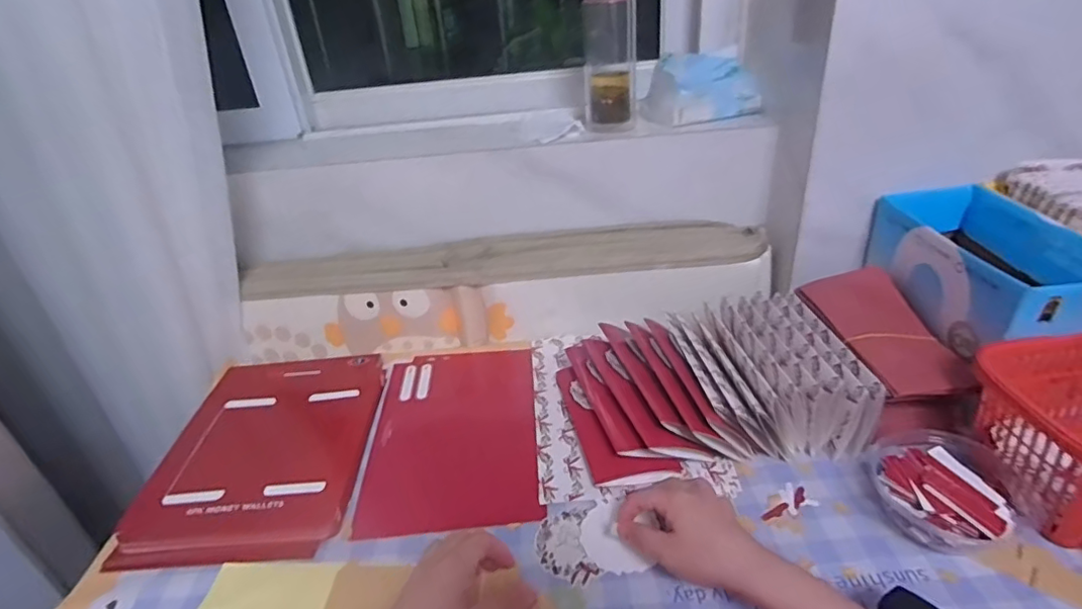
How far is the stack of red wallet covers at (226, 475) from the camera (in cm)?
62.0
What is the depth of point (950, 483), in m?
0.455
